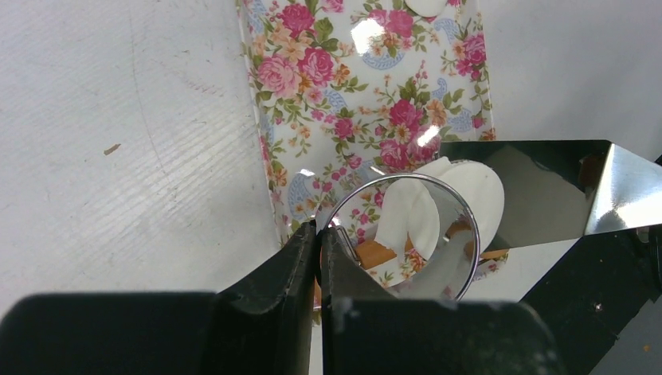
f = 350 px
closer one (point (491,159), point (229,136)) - Point (491,159).
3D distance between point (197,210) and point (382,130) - 16.8 cm.
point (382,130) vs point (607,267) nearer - Point (382,130).
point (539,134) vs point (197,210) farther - Point (539,134).
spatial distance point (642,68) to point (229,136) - 45.8 cm.
